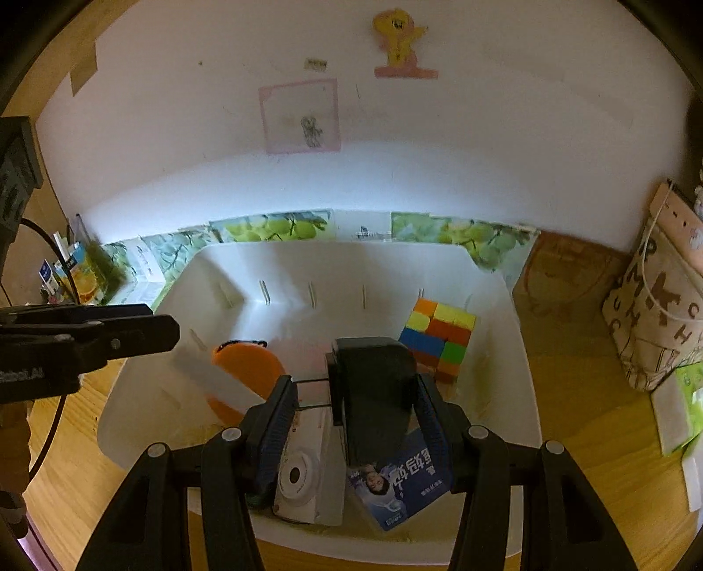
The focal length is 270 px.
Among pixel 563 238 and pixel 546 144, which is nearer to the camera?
pixel 546 144

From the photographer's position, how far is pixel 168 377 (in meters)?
0.22

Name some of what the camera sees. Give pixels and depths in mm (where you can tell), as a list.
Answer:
- printed bag [655,316]
- colour cube [440,338]: 208 mm
- blue packet [402,483]: 154 mm
- tissue pack [677,409]
- white bin [505,307]: 190 mm
- black binder clip [374,387]: 105 mm

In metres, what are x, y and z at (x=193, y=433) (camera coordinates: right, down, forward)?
(-0.159, 0.121, 0.211)

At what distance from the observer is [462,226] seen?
24.5 centimetres

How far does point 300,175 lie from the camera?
0.772 ft

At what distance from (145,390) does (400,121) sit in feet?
1.07

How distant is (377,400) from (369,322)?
187 millimetres

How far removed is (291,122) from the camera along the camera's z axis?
0.20 meters

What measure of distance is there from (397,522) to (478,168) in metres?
0.29

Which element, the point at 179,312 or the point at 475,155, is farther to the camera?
the point at 179,312

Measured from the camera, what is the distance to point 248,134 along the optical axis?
0.20 meters

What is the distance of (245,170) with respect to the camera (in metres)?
0.23

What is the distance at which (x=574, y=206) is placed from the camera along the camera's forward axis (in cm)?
19.8

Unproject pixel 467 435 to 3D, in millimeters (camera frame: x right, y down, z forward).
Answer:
(35, 39, 73)

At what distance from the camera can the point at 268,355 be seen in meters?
0.23

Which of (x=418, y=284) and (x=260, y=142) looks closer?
(x=260, y=142)

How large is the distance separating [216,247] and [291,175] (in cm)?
11.6
